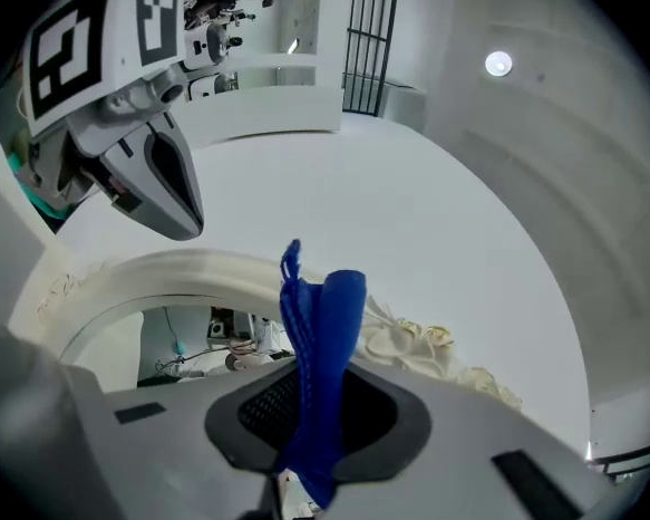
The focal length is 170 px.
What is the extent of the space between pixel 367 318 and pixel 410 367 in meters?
0.049

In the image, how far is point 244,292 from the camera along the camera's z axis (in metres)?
0.146

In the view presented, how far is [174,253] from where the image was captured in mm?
164

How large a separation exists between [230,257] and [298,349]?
129 mm

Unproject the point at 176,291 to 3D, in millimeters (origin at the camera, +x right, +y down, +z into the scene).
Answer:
(-170, 34, 155)

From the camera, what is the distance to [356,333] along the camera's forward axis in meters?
0.084

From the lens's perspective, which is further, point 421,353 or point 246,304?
point 246,304

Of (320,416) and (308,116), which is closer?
(320,416)

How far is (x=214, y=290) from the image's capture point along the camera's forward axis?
152mm

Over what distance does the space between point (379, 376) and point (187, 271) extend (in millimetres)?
194

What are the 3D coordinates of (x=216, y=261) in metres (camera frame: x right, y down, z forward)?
(-0.114, 0.001, 0.160)

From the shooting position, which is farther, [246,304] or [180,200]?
[246,304]

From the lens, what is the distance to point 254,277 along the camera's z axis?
0.151 m

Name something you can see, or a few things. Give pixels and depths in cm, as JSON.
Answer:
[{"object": "cloth", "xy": [322, 315], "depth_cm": 8.8}]

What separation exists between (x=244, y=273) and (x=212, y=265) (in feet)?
0.135

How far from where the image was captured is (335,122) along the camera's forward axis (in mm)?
779

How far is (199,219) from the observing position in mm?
126

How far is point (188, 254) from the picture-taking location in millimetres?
164
